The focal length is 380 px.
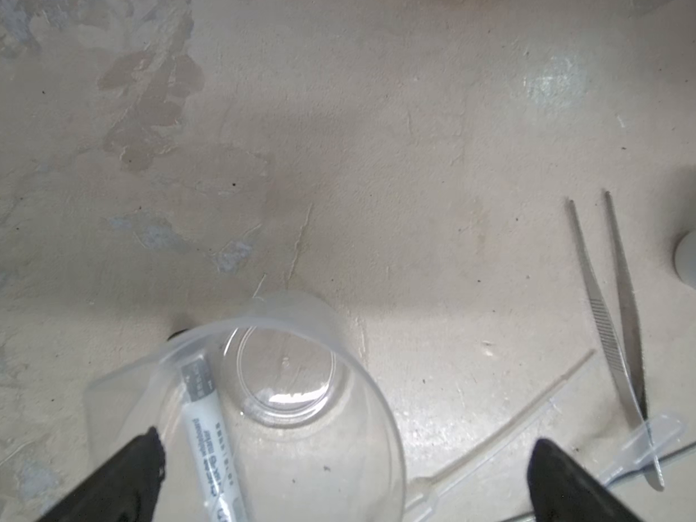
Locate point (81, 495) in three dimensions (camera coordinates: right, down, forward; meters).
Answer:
(-0.052, 0.043, 0.075)

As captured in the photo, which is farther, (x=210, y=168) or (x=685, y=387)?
(x=685, y=387)

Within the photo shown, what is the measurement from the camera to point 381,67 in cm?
18.3

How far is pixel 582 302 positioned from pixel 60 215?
25.9 centimetres

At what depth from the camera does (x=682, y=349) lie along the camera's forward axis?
20.0 cm

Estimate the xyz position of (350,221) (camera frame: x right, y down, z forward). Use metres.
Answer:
(0.001, -0.019, 0.185)

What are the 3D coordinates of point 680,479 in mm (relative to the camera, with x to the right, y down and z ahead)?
(173, 105, 202)

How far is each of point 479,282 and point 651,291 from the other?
9.1 centimetres

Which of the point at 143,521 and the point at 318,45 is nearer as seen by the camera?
the point at 143,521

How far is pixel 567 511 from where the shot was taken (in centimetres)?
8.1

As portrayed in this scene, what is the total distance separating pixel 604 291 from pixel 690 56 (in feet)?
0.402

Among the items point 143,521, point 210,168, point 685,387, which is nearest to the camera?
point 143,521

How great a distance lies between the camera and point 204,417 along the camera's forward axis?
170 millimetres

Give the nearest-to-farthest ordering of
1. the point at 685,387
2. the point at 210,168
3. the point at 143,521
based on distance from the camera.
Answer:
the point at 143,521
the point at 210,168
the point at 685,387

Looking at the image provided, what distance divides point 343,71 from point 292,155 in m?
0.046

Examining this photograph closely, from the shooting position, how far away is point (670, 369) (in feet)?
0.656

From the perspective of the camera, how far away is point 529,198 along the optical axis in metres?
0.191

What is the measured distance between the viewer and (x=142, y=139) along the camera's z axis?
177mm

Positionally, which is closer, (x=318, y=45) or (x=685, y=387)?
(x=318, y=45)

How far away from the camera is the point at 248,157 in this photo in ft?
0.593

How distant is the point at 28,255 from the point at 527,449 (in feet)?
0.847

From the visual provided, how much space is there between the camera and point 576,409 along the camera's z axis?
0.197 metres

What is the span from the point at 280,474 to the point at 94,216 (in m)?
0.146
